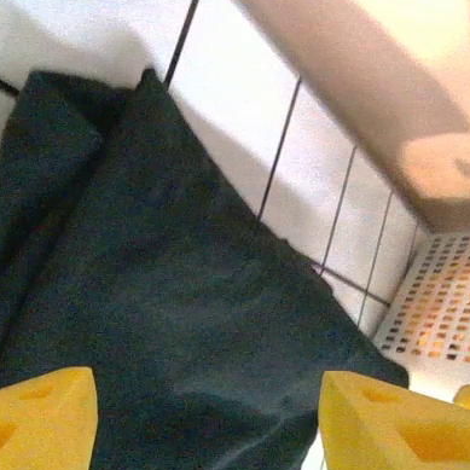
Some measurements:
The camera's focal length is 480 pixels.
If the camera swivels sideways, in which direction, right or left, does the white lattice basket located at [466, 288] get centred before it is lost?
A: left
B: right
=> B
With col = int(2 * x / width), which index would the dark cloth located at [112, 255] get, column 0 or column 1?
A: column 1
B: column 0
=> B
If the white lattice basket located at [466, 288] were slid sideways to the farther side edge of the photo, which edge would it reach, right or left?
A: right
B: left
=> B
